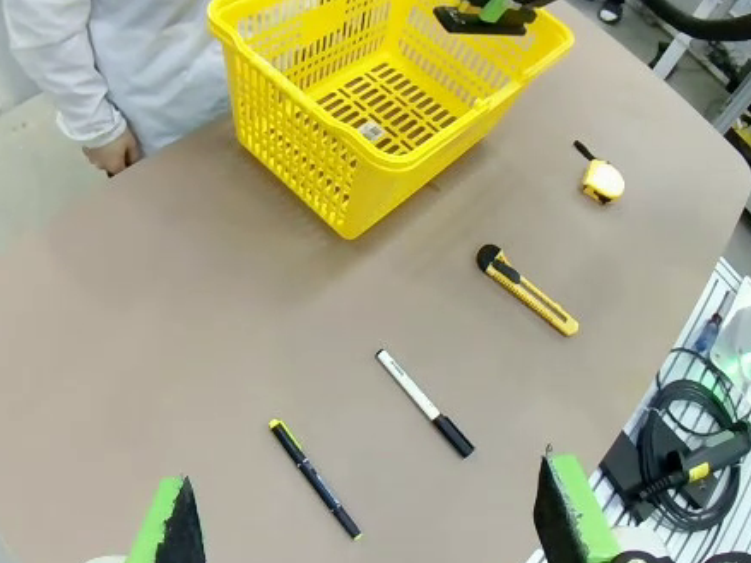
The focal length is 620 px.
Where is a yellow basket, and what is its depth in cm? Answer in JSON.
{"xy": [360, 100], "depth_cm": 77.4}
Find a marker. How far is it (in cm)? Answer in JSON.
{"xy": [435, 416], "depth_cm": 59.4}
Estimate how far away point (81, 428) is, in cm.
53.5
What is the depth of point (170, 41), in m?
0.771
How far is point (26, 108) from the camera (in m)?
1.794
